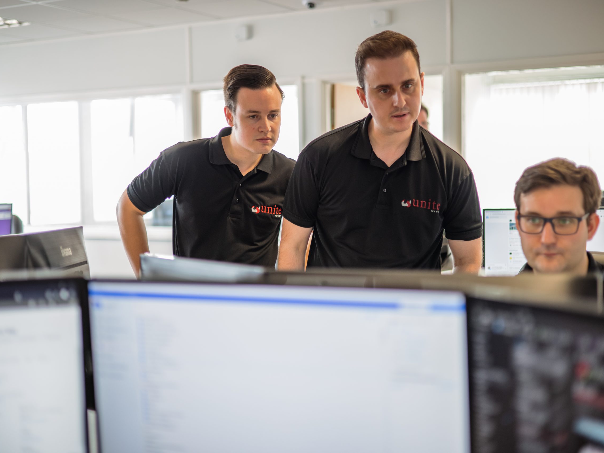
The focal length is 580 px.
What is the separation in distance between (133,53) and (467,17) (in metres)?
3.15

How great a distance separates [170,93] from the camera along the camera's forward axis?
553 centimetres

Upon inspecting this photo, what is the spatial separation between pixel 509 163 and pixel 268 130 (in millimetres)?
5277

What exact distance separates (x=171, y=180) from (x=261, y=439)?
161 cm

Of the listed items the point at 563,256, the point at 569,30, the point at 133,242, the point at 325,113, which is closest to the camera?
the point at 563,256

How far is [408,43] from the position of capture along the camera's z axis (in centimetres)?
174

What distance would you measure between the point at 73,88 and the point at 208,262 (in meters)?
5.62

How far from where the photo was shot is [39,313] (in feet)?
2.88

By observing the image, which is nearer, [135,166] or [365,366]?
[365,366]

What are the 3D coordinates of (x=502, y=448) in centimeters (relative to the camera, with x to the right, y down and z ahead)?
(23, 26, 68)

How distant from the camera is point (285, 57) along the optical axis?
5.05m

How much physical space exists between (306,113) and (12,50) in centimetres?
348

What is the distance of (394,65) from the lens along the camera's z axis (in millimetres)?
1712

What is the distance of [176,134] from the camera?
18.8ft

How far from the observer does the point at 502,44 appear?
4383 mm

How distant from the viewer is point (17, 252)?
1389 mm

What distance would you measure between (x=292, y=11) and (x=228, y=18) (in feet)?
2.04

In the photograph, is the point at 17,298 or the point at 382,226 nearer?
the point at 17,298

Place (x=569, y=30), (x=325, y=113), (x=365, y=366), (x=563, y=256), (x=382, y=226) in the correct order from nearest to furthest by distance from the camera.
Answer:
(x=365, y=366) → (x=563, y=256) → (x=382, y=226) → (x=569, y=30) → (x=325, y=113)

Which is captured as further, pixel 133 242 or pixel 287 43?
pixel 287 43

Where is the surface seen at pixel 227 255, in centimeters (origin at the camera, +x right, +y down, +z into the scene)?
(-28, 11, 220)

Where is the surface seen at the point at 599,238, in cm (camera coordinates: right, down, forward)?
(168, 7, 327)

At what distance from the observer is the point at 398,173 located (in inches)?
72.7
